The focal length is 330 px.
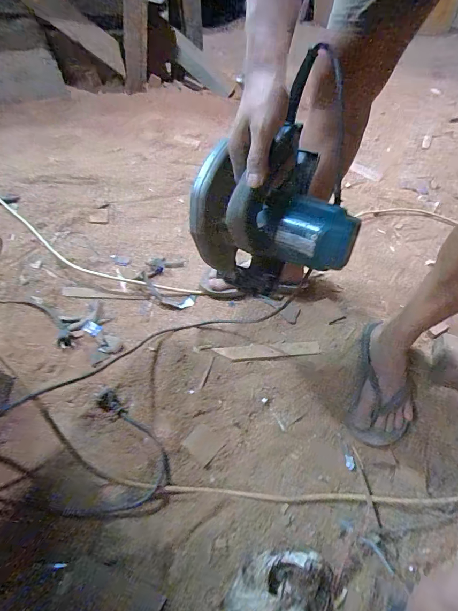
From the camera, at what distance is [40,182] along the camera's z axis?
105.0 cm

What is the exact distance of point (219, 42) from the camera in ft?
5.279

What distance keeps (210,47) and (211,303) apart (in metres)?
1.445

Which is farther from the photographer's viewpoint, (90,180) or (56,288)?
(90,180)

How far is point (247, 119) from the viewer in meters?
0.376

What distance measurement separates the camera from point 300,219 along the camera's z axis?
44.8 cm

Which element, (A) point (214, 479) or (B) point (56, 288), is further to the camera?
(B) point (56, 288)

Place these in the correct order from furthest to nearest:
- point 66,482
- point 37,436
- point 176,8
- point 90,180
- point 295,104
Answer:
point 176,8, point 90,180, point 37,436, point 66,482, point 295,104

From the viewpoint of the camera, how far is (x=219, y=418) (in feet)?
2.116

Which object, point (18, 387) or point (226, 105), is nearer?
point (18, 387)

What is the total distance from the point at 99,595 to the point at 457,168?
1718 mm

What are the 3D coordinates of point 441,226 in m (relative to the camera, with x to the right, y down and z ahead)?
(0.694, -0.260, 1.075)

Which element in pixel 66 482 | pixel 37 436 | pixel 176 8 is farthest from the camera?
pixel 176 8

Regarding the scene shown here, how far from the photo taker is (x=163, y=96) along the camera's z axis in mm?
1419

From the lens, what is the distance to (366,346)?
73.2 cm

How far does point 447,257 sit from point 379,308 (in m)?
0.325

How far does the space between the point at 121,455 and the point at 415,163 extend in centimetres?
146.6

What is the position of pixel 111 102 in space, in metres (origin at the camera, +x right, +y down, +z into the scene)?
(-0.483, -0.835, 1.351)

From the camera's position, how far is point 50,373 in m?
0.665

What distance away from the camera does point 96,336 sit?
2.407ft

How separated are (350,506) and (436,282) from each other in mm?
412

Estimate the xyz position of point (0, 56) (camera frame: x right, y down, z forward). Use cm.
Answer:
(-92.3, -100.3, 132.5)

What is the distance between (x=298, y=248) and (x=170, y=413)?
0.397 metres
